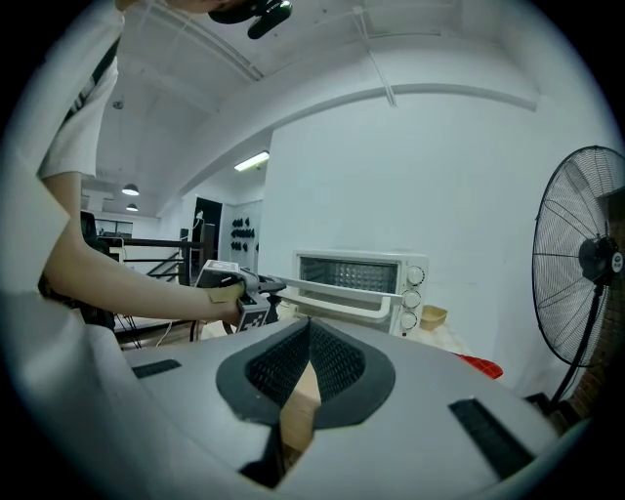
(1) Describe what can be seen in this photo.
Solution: A fisheye view shows a white toaster oven with dials in front of a plain white wall, with a black fan standing on the right. On the left, a person's arm reaches in with a handheld device, and a grey gripper with dark textured fingers fills the foreground.
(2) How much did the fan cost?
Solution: The photo doesn't show what the fan cost, so I can't tell.
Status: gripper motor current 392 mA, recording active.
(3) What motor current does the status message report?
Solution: The status message reports a gripper motor current of 392 mA.
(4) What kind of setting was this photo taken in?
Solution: An indoor room with white walls
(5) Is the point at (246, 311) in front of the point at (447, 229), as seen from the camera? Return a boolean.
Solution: True
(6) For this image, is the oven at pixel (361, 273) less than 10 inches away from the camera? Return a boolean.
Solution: False
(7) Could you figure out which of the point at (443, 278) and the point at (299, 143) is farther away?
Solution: The point at (299, 143).
